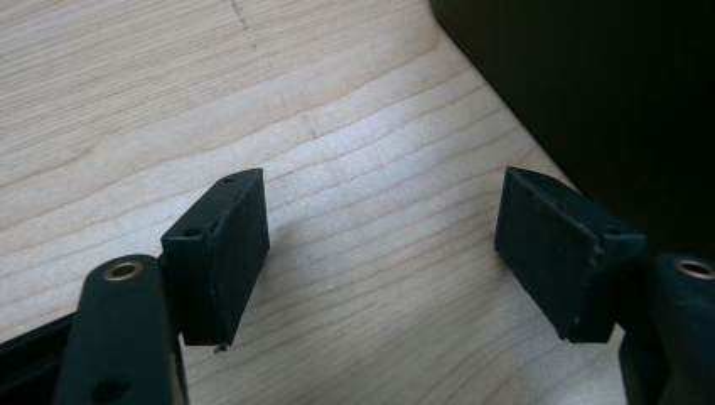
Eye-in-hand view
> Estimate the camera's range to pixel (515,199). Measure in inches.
Pixel (515,199) sits about 3.5 in away.
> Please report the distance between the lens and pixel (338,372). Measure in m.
Roughly 0.093 m.
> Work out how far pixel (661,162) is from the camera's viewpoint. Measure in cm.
It's roughly 8.3 cm from the lens.
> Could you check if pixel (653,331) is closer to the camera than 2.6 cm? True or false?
False.
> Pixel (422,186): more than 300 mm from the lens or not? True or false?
False.
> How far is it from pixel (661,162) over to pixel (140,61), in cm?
They're about 16.5 cm apart.
